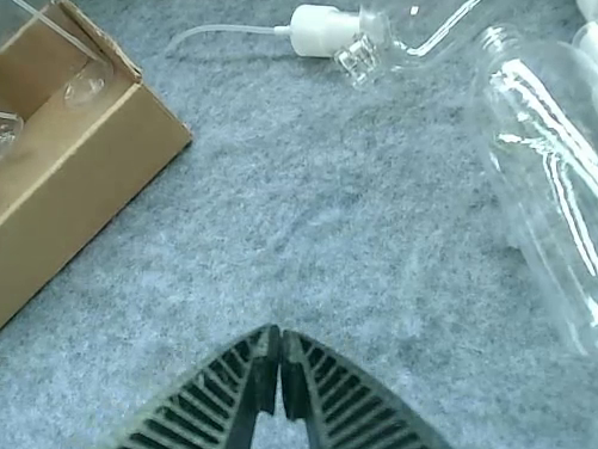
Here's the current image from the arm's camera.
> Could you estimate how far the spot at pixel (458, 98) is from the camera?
As far as I can tell, the spot at pixel (458, 98) is 20.8 centimeters from the camera.
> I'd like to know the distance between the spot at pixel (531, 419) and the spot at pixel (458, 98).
A straight line from the spot at pixel (531, 419) to the spot at pixel (458, 98) would be 12.1 centimeters long.
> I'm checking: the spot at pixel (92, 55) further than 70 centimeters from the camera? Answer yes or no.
no
